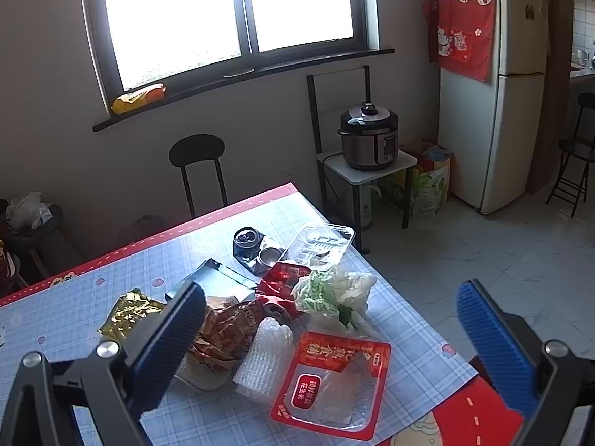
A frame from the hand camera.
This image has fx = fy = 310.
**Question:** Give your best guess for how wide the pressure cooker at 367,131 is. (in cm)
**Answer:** roughly 25.5 centimetres

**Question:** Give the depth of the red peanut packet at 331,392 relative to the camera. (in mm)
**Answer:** roughly 344 millimetres

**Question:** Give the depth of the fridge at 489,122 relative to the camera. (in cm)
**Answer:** roughly 147.9 centimetres

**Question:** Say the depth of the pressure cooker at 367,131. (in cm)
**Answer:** roughly 133.7 centimetres

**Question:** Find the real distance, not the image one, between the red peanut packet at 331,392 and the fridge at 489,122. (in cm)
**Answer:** roughly 154.7 centimetres

